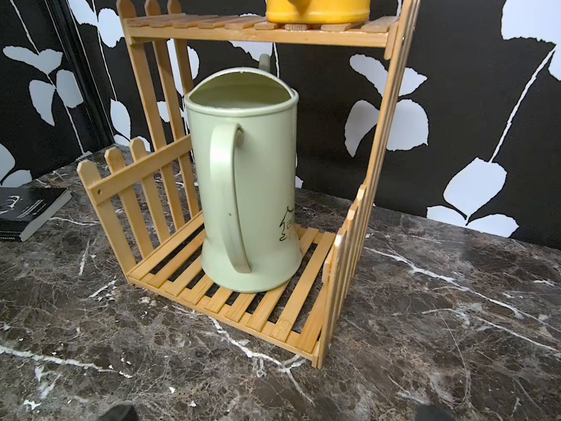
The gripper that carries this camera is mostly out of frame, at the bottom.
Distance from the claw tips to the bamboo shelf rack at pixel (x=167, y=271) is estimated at 0.340 m.
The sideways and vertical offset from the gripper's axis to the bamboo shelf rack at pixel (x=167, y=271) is 0.150 m left and 0.113 m down.
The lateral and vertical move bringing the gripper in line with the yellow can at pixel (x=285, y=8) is 0.009 m right and 0.151 m up.
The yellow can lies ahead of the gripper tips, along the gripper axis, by 0.229 m.
